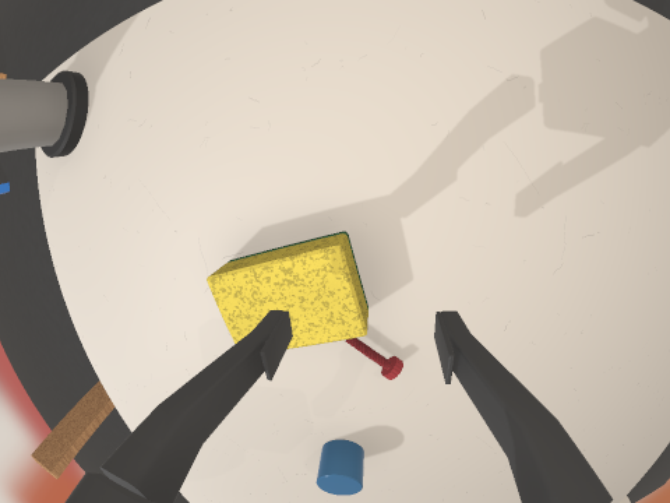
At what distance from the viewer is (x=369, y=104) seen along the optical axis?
0.18 meters

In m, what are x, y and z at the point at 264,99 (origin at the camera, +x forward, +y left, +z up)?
(0.190, 0.052, 0.104)

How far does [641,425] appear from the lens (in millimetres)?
236

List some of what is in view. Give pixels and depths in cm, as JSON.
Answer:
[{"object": "cylinder", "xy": [341, 468], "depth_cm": 23.8}, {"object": "sponge", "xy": [295, 289], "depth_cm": 18.5}, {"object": "bolt", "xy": [388, 363], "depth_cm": 22.4}]

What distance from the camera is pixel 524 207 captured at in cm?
18.5

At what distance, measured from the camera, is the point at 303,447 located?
288 mm

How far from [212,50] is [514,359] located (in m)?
0.36

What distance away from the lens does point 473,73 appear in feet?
0.54

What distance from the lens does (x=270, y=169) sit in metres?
0.20

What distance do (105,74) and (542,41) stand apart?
375mm

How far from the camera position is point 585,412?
23.5 cm

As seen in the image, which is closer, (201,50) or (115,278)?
(201,50)

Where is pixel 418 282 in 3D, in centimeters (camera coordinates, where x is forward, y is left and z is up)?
(21.3, -6.0, -2.3)

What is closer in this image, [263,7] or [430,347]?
[263,7]

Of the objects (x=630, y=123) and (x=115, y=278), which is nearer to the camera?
(x=630, y=123)

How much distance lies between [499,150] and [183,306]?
0.938 ft

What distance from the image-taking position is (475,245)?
0.653 feet

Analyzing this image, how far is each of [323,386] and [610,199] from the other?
30.0 cm
